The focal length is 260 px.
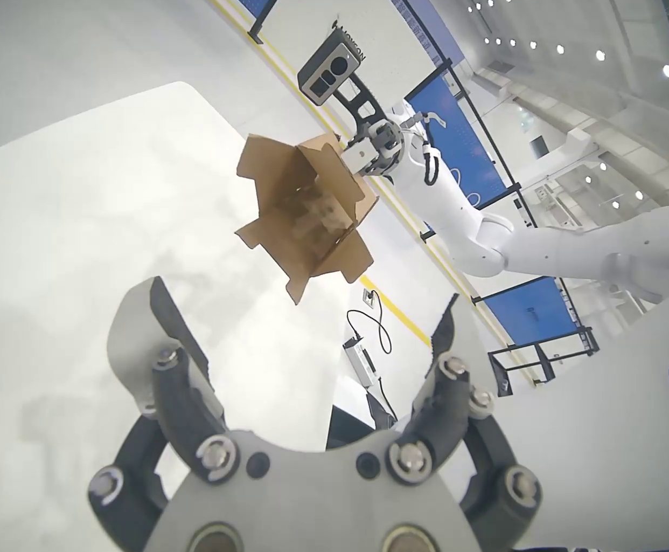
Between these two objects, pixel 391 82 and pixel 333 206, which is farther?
pixel 391 82

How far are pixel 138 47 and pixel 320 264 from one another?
1923 mm

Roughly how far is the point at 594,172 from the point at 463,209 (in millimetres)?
6076

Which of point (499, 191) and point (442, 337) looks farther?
point (499, 191)

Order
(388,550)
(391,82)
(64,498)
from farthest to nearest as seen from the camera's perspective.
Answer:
1. (391,82)
2. (64,498)
3. (388,550)

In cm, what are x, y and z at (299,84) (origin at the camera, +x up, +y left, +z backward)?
(21.2, 3.8, -28.2)

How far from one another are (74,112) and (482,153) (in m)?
3.327

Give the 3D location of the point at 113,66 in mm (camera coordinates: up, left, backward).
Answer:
(1019, 1064, -1101)

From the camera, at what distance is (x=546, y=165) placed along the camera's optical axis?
14.723 feet

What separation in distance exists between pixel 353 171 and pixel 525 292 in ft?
13.883

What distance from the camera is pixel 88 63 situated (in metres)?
1.004

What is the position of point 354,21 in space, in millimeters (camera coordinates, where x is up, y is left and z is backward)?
(2245, -185, -2222)

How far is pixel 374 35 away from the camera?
2272 mm

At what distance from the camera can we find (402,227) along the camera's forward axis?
3243mm

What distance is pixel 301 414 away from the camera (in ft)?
1.359

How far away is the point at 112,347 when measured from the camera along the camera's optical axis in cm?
7.0

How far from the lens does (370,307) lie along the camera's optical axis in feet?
6.244

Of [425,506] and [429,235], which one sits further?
[429,235]

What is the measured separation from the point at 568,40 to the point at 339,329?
606.0cm

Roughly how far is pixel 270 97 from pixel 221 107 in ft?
2.348

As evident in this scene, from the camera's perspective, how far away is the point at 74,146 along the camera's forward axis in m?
0.304

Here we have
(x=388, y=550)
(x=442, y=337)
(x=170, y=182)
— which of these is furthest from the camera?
(x=170, y=182)

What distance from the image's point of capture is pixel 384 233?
2729mm
